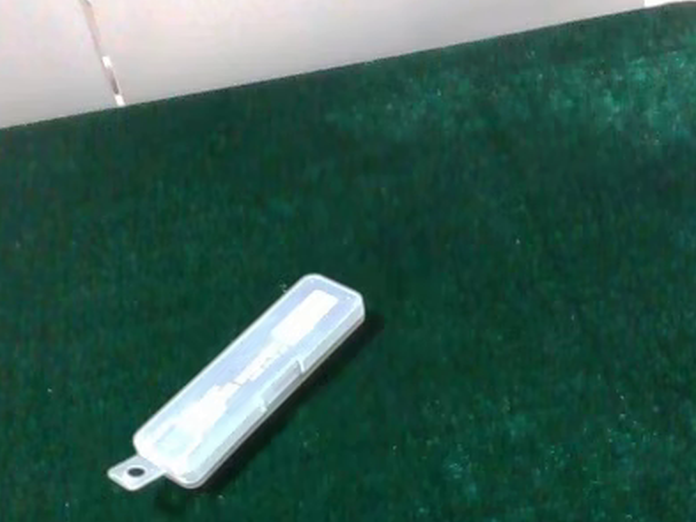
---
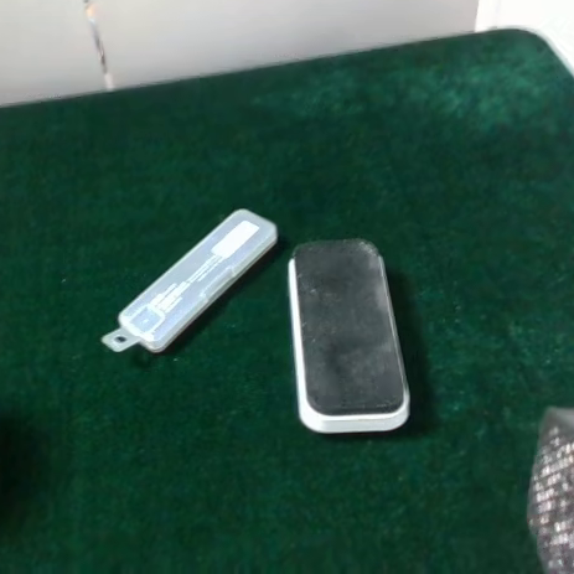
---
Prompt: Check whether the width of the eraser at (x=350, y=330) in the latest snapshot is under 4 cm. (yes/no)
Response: no

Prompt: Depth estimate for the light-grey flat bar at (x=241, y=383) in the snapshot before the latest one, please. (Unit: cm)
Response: About 48.6 cm.

